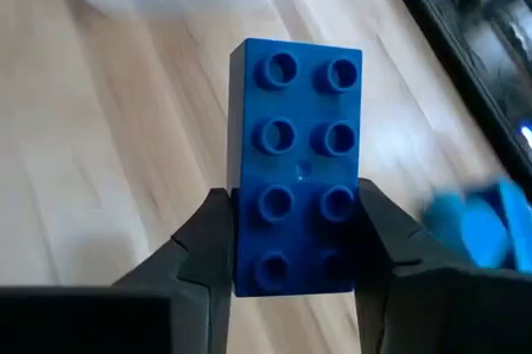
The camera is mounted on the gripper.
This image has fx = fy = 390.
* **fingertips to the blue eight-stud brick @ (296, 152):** 23 mm
